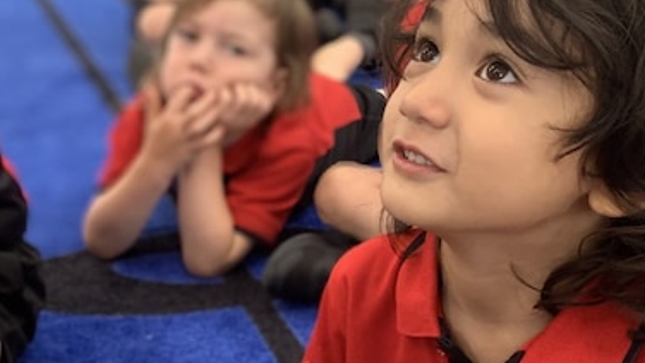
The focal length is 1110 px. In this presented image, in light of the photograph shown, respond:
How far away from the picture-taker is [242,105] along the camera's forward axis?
1297mm

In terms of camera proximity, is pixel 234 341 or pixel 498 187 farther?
pixel 234 341

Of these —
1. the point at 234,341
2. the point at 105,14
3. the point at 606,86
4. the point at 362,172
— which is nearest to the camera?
the point at 606,86

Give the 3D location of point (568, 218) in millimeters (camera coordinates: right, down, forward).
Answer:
(135, 20, 623)

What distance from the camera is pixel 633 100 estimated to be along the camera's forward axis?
22.5 inches

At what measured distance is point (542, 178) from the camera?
585 millimetres

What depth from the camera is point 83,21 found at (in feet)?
7.86

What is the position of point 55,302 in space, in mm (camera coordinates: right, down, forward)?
(-323, 146, 1326)

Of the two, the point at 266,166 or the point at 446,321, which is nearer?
the point at 446,321

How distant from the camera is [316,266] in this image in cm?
125

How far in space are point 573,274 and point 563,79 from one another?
0.12m

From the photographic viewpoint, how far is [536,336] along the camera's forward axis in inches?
25.9

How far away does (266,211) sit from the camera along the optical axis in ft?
4.51

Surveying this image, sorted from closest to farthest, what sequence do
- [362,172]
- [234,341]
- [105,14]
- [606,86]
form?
[606,86]
[362,172]
[234,341]
[105,14]

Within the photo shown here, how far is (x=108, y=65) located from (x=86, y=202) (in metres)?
0.60

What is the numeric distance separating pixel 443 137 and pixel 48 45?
5.86 feet

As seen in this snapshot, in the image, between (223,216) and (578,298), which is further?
(223,216)

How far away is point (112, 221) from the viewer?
1370 mm

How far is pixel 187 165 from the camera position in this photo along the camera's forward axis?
4.44 ft

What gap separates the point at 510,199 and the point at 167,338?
739mm

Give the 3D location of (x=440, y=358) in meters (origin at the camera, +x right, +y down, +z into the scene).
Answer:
(0.07, 0.11, 0.68)

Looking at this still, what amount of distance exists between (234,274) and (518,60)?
34.4 inches

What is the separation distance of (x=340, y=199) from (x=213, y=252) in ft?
1.50
